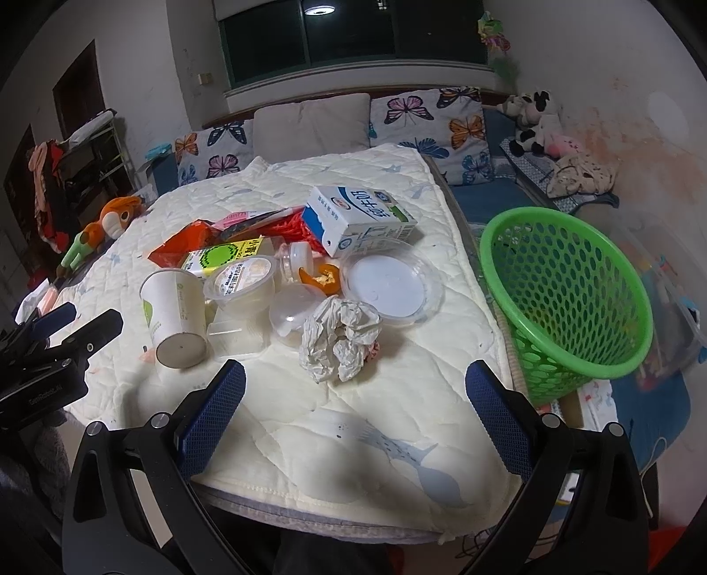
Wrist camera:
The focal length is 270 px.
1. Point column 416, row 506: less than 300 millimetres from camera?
Yes.
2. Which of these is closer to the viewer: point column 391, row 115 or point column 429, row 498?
Point column 429, row 498.
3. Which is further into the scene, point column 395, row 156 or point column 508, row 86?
Point column 508, row 86.
